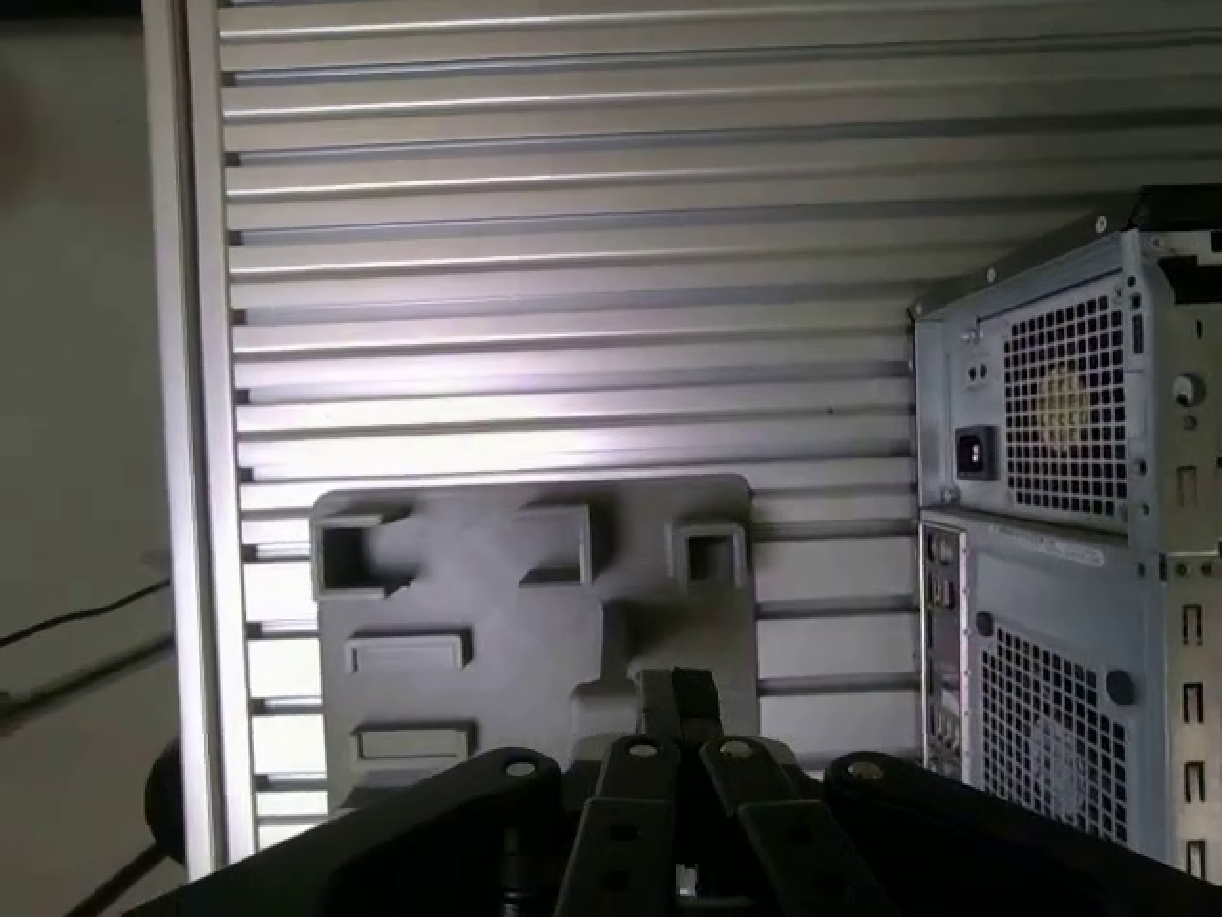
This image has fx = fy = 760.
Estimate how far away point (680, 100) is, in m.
0.371
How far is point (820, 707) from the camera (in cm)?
38.0
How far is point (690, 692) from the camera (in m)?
0.156
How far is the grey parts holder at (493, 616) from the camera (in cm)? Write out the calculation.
Actual span ~ 21.6 cm
Edges: (322, 653), (754, 626)
Span in the image = sqrt((754 - 322)**2 + (653 - 626)**2) = 433 px
Distance from the camera = focal length * actual span / span in the image = 760 * 21.6 / 433 = 37.9 cm
